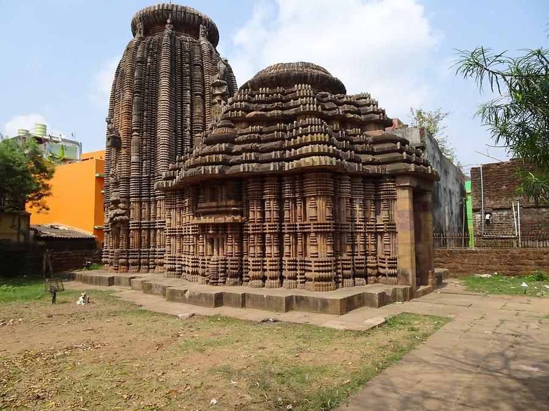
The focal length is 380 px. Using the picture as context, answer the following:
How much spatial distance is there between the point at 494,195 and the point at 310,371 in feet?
72.9

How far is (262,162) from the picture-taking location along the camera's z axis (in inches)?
444

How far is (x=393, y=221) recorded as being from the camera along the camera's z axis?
37.0 feet

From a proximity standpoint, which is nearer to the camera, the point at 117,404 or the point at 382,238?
the point at 117,404

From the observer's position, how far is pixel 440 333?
22.7 ft

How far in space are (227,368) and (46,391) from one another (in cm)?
226

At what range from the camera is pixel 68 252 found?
22.0 meters

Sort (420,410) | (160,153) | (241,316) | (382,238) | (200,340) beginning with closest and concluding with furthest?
1. (420,410)
2. (200,340)
3. (241,316)
4. (382,238)
5. (160,153)

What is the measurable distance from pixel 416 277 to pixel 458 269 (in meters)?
4.70

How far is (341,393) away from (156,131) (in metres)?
17.5

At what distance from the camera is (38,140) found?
134ft

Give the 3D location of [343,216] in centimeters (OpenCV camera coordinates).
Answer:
(200, 32, 1088)

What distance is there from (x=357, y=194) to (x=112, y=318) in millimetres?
7409

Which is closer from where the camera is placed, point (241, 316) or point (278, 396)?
point (278, 396)

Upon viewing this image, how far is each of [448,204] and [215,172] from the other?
16.4m

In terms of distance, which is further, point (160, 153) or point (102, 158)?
point (102, 158)

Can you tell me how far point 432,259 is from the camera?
12.3 metres

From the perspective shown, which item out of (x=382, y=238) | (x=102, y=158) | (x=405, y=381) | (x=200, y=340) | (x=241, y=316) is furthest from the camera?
(x=102, y=158)

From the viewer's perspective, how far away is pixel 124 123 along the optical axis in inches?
757

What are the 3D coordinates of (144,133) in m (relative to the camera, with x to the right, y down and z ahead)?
(-6.61, -3.67, 19.19)

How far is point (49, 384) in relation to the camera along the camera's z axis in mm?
4855

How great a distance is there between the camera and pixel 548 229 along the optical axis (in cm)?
2067

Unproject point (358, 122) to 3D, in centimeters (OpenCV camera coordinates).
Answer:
(282, -281, 1265)
